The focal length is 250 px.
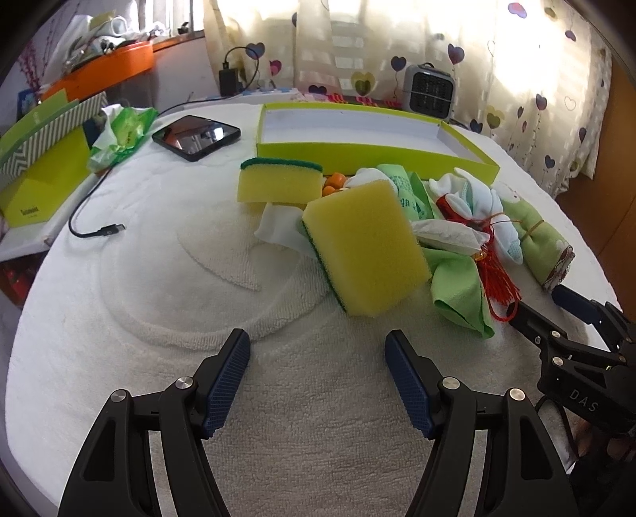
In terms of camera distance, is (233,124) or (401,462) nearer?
(401,462)

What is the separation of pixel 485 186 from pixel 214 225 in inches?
8.35

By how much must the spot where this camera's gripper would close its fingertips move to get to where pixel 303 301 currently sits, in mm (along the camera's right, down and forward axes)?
(-8, -18, 2)

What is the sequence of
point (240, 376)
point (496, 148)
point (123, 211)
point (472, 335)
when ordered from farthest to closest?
1. point (496, 148)
2. point (123, 211)
3. point (472, 335)
4. point (240, 376)

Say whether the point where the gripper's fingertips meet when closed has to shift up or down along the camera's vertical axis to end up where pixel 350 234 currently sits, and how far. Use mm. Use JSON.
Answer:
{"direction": "up", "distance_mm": 51}

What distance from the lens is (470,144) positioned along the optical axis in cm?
25.8

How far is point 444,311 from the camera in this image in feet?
0.365

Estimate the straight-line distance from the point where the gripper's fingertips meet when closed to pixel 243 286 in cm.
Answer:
5.0

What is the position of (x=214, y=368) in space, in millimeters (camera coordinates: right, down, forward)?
(-39, 37, 81)

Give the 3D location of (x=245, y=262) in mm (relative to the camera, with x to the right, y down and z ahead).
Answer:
(-45, -5, 147)

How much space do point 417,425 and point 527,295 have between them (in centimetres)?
15.9

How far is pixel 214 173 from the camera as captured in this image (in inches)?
8.40

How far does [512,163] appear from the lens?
35.0 centimetres

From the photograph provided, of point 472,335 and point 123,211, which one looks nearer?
point 472,335

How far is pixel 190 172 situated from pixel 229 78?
34.9 cm

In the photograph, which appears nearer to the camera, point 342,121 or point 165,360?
point 165,360

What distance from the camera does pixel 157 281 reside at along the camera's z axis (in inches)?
5.27

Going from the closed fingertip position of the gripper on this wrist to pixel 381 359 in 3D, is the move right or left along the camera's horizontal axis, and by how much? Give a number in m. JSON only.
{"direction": "right", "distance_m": 0.032}

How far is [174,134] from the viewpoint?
0.264 meters

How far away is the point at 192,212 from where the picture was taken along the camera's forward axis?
0.578 ft

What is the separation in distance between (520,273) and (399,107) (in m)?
0.525

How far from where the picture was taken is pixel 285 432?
9.1 centimetres

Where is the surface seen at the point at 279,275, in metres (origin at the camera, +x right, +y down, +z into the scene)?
(-0.022, 0.003, 0.143)

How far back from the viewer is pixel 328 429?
93 millimetres

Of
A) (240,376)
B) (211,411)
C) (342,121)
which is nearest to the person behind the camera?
(211,411)

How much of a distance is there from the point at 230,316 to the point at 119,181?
0.253 meters

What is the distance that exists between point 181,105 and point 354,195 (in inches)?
21.12
